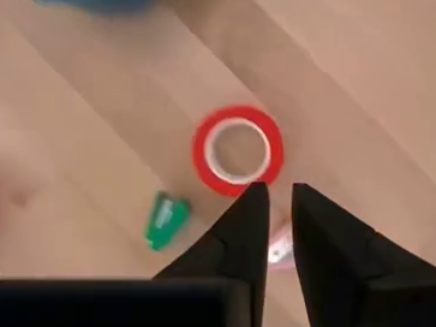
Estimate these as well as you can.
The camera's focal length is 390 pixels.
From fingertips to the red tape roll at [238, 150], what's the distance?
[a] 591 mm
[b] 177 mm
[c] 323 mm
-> [b] 177 mm
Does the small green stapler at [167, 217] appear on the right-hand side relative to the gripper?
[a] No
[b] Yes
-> [a] No
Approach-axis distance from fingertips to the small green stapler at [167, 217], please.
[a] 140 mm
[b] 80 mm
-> [a] 140 mm
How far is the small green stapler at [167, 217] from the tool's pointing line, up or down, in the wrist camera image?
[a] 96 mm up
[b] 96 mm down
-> [b] 96 mm down
